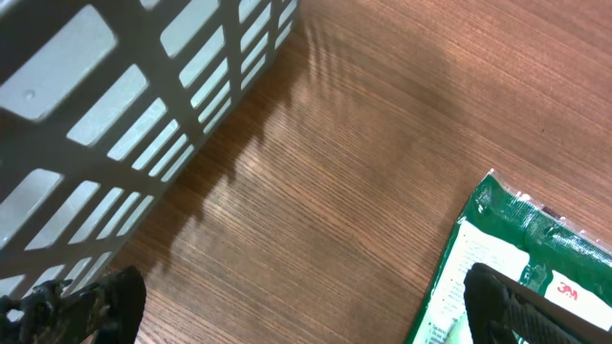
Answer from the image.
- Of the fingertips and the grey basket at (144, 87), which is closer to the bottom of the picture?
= the fingertips
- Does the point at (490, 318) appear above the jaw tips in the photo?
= no
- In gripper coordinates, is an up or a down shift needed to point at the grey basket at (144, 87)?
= up
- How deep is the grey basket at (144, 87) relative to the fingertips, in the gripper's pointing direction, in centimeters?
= 3.2
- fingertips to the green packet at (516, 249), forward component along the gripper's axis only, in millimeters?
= 108
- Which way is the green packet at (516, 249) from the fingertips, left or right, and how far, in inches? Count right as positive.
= 6.1
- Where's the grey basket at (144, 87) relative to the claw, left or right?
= left
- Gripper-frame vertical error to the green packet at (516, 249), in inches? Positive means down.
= 3.1
